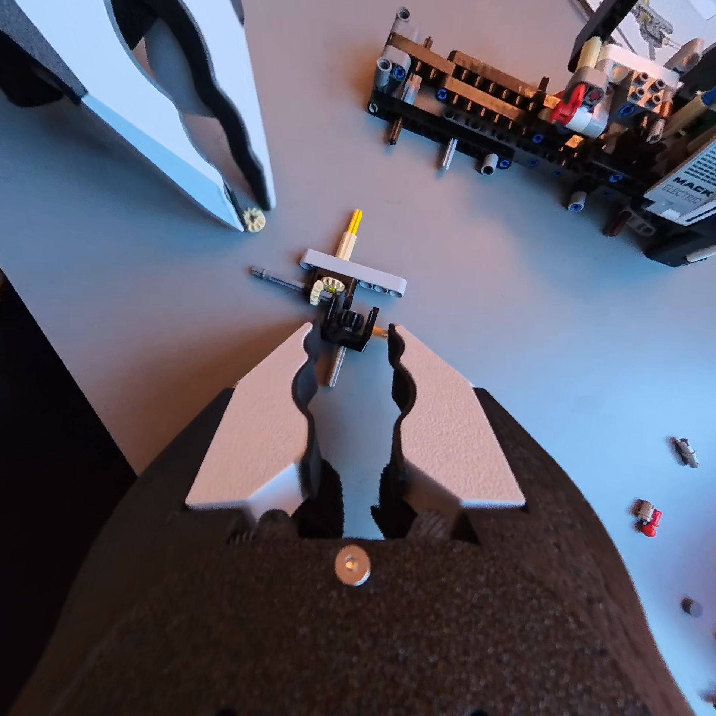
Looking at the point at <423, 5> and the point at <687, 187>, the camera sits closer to the point at <687, 187>.
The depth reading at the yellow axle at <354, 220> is 0.16 m.
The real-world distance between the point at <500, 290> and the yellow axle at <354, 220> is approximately 0.09 m.
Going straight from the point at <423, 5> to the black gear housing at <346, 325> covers 0.20 m.
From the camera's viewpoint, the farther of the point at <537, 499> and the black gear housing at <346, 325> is the black gear housing at <346, 325>.
